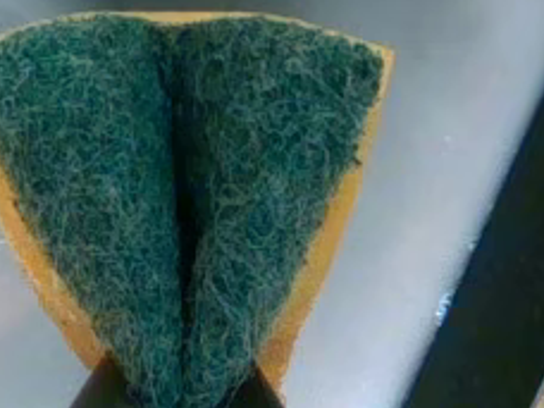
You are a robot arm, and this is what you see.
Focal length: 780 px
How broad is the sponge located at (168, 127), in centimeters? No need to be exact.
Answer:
Around 4 centimeters across.
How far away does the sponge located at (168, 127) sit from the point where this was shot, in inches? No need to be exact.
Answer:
Somewhere near 4 inches.
